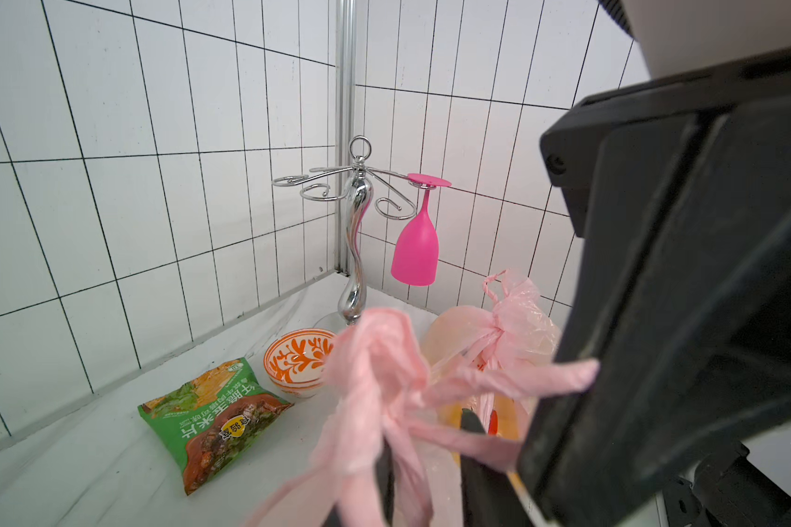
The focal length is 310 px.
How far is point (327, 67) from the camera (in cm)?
66.6
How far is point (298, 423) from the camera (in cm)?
43.0
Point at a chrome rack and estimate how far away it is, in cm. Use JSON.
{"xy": [356, 219], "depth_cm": 48.6}
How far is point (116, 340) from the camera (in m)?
0.47
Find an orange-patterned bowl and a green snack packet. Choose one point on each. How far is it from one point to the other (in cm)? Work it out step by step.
Orange-patterned bowl: at (299, 359), depth ≈ 49.8 cm
Green snack packet: at (215, 417), depth ≈ 39.2 cm
Offset in the image plane ≈ 7.4 cm
Depth offset = 49.8 − 39.2 = 10.6 cm
Distance = √(offset in the image plane² + depth offset²) = √(7.4² + 10.6²) = 12.9 cm
